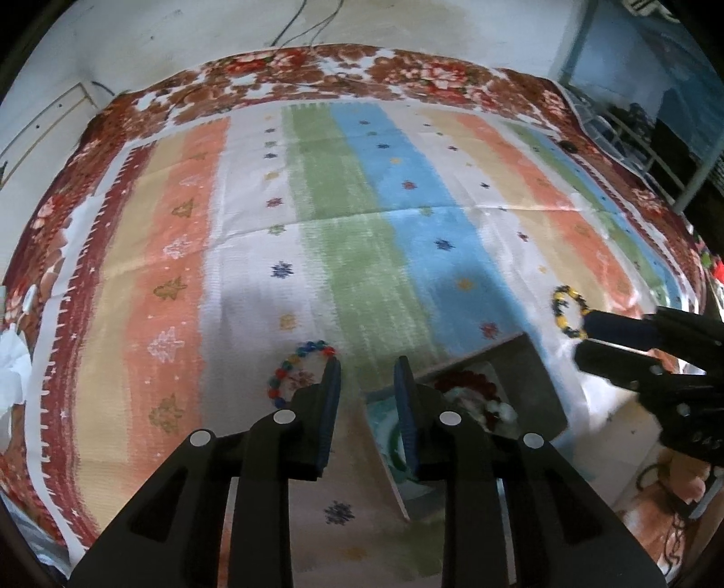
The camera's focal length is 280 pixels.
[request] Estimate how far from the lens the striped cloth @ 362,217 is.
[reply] Roughly 341mm from the viewpoint.
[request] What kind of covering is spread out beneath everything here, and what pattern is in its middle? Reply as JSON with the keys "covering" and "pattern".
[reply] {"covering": "cloth", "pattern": "colourful stripes with small leaf-like motifs"}
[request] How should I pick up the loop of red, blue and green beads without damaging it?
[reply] Grip it gently, without stretching it.
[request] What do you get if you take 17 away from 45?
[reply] Taking 17 away from 45 leaves 28.
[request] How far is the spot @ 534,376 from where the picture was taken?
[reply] Roughly 193mm.
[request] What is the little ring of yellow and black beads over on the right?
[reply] It looks like a beaded bracelet.
